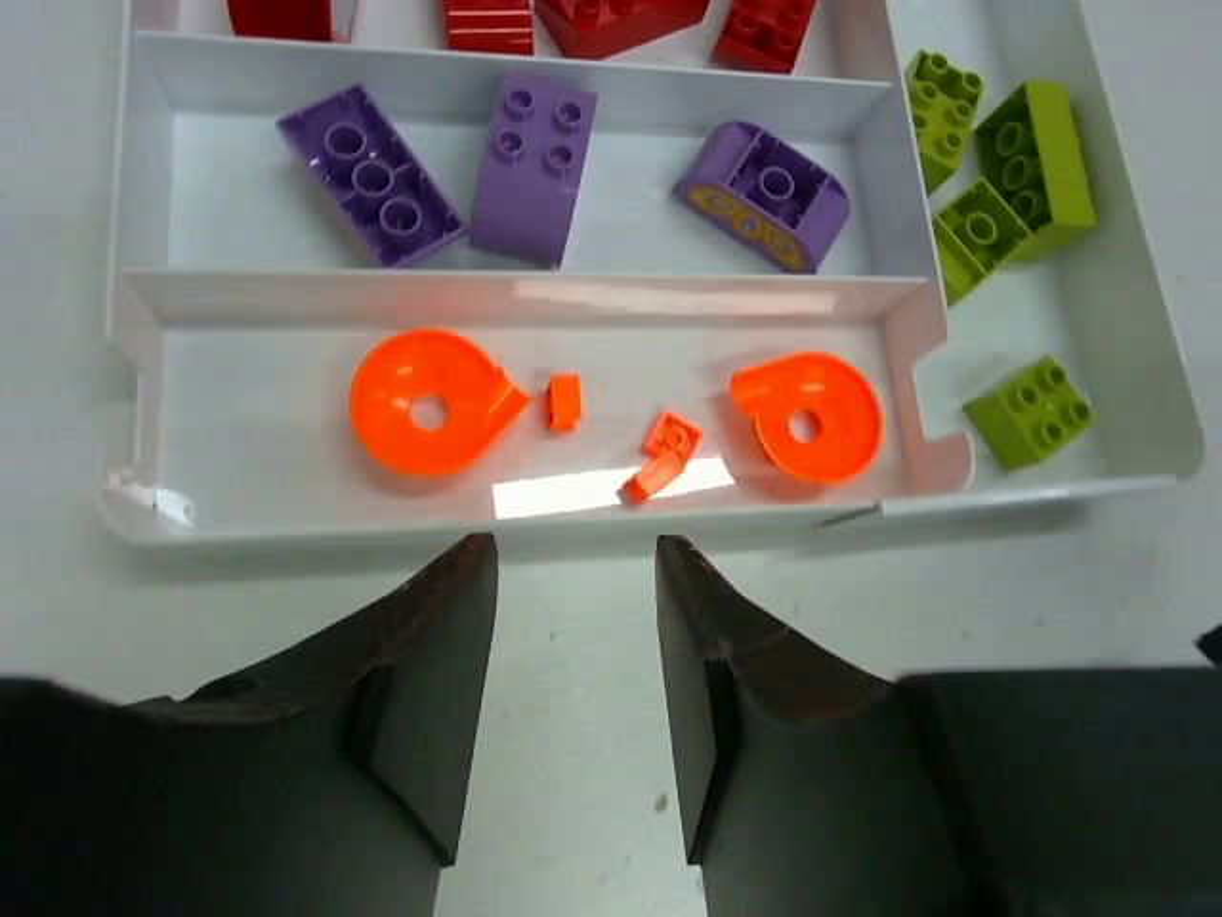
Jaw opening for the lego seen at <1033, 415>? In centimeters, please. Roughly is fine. 4
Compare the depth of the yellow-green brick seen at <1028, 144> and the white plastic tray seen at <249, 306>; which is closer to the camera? white plastic tray
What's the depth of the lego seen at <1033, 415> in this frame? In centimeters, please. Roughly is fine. 28
